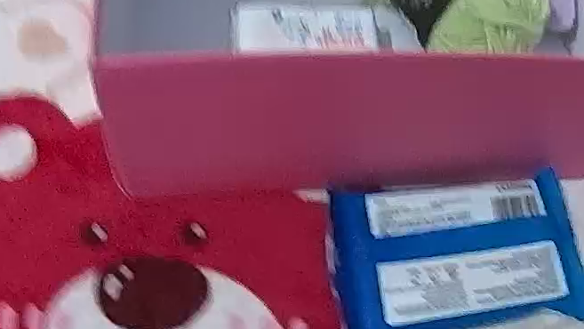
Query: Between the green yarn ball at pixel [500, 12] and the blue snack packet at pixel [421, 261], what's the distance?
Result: about 5.5 inches
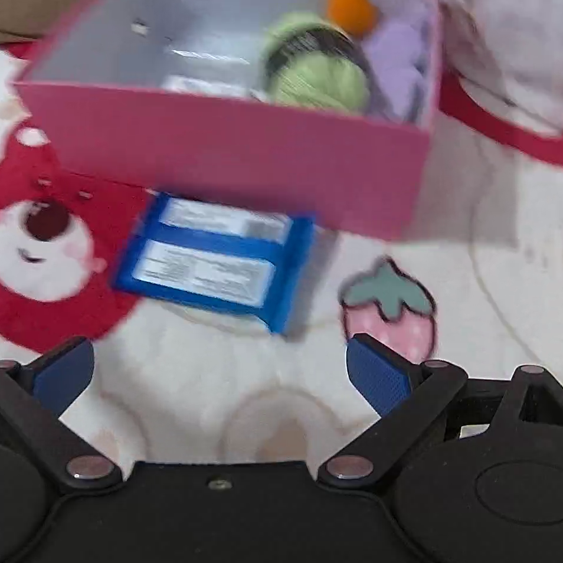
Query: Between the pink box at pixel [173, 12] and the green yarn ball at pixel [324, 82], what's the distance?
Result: about 8.6 inches
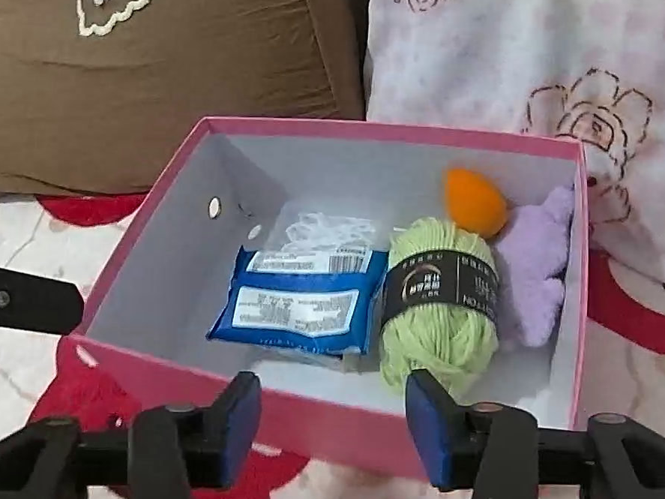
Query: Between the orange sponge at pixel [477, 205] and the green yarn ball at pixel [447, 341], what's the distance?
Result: about 4.0 inches
